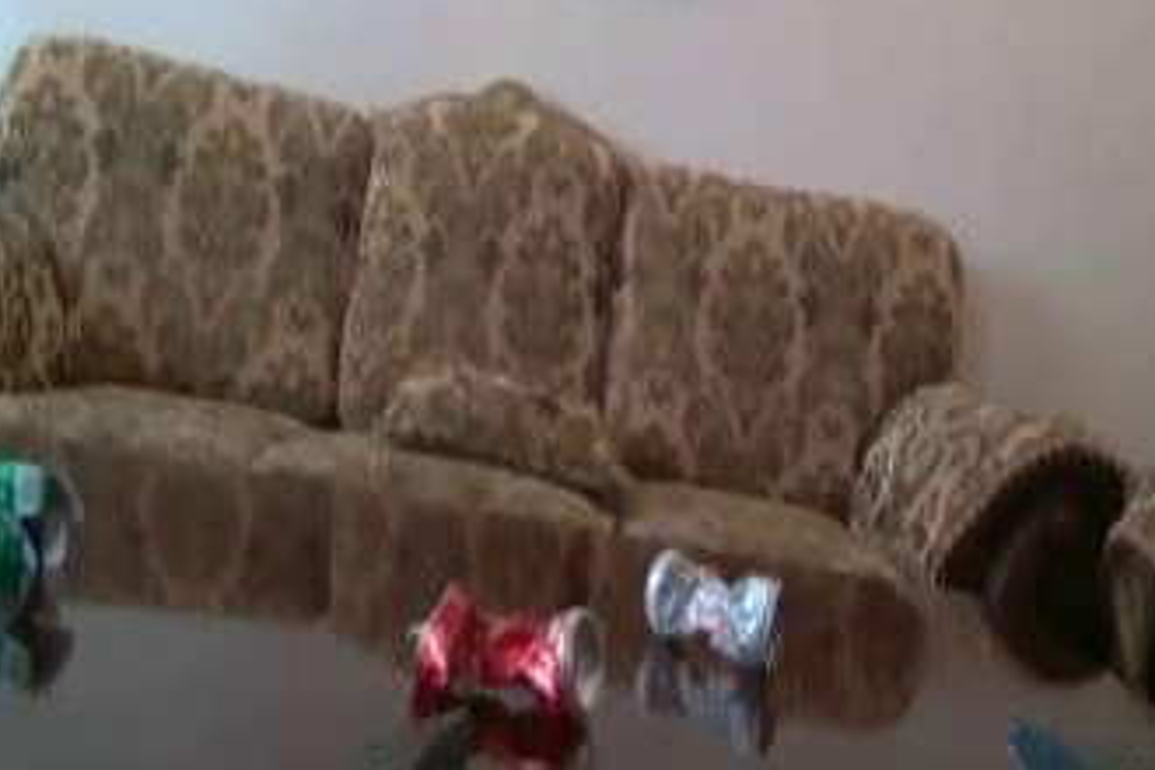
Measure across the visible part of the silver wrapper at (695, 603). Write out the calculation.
Real size ≈ 11.5 cm
Edge pixels: (646, 590), (774, 626)
Size in the image = sqrt((774 - 646)^2 + (626 - 590)^2) = 133 px
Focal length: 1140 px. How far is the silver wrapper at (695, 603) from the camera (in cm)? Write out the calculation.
Distance = focal length * real size / size in the image = 1140 * 11.5 / 133 = 98.6 cm
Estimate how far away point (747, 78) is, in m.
2.746
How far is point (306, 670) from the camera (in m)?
0.778
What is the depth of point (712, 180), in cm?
249.0
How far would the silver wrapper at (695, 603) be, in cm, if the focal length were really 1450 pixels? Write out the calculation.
Distance = focal length * real size / size in the image = 1450 * 11.5 / 133 = 125.4 cm
